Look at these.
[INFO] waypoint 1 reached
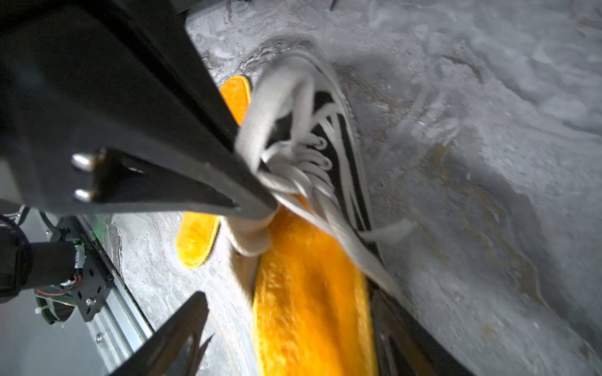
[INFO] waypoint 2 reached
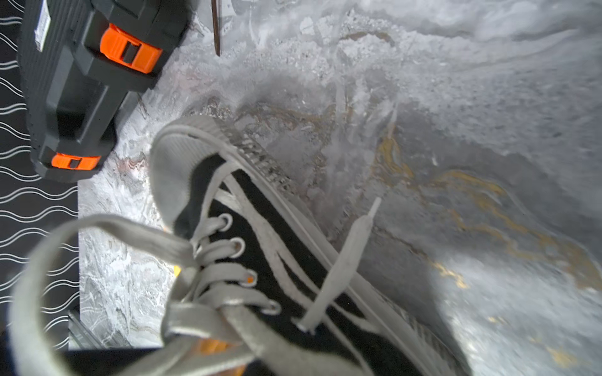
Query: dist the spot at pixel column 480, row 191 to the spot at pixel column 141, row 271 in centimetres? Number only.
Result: 41.0
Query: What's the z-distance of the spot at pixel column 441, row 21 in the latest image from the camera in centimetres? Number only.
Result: 12.7
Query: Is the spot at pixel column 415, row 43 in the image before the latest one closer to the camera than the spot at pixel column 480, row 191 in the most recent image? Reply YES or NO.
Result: NO
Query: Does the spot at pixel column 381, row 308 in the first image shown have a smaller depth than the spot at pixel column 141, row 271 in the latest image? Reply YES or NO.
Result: YES
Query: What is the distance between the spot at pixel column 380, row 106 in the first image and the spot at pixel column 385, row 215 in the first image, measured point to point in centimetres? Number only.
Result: 10.1
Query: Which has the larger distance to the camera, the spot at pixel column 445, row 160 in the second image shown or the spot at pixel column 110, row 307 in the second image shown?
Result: spot at pixel column 110, row 307 in the second image shown
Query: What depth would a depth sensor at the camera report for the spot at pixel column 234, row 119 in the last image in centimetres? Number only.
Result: 21.6
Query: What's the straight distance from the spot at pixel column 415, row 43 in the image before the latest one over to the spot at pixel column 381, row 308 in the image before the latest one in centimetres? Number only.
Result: 22.9
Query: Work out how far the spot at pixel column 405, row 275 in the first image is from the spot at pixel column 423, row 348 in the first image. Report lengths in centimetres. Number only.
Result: 13.1
